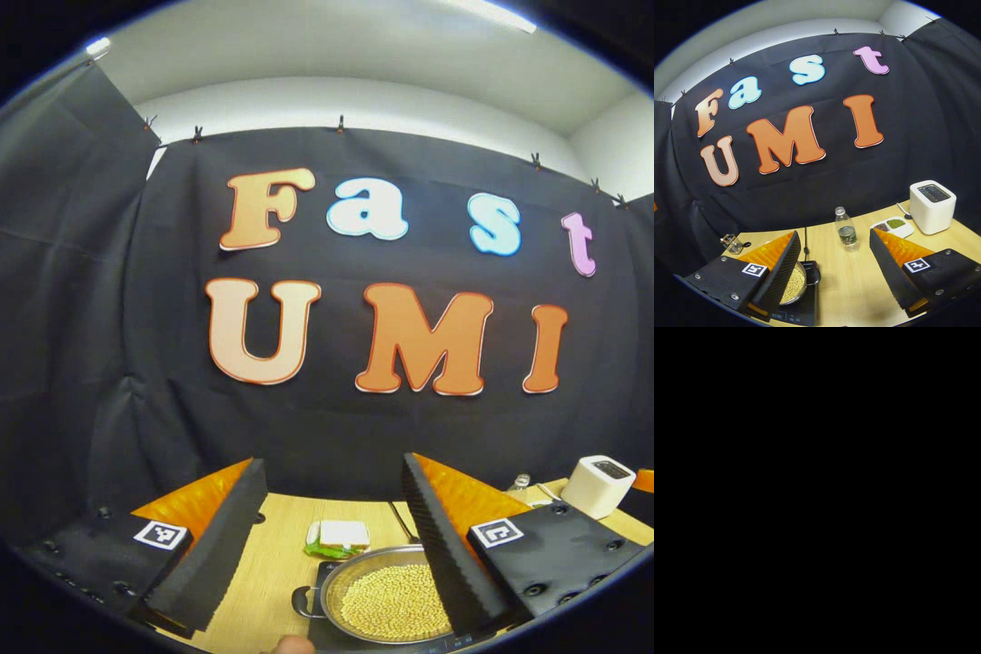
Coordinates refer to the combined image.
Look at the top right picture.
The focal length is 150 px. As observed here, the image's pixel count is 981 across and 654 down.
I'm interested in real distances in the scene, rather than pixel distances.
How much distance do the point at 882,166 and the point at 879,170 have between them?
0.089 ft

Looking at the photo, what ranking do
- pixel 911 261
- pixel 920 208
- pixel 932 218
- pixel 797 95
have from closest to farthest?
pixel 911 261
pixel 932 218
pixel 920 208
pixel 797 95

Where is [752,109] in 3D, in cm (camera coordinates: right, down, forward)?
(-34.3, -31.7, 65.1)

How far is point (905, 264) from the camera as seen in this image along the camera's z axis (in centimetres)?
6.1

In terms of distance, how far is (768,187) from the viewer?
0.708m

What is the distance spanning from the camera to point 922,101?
0.602 m

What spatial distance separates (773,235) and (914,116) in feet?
3.413

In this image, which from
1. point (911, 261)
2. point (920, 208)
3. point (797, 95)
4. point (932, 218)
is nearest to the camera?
point (911, 261)

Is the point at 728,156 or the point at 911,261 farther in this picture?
the point at 728,156

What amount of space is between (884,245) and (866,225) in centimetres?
52.0

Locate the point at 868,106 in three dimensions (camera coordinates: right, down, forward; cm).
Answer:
(24.7, -32.7, 63.8)

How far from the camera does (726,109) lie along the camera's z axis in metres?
0.654

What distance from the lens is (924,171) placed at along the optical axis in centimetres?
65.7

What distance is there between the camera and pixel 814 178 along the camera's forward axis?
70.1cm

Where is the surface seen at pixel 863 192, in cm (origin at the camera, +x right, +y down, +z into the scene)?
(23.4, 17.2, 70.9)

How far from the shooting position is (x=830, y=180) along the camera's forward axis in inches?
27.67

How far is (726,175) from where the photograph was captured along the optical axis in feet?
2.272

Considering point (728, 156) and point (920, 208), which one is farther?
point (728, 156)

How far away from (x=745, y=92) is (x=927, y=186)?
3.291 ft

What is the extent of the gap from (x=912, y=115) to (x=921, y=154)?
0.255 metres

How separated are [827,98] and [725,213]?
93.1 cm

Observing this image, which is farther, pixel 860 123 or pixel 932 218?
pixel 860 123

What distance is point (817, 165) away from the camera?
692 millimetres
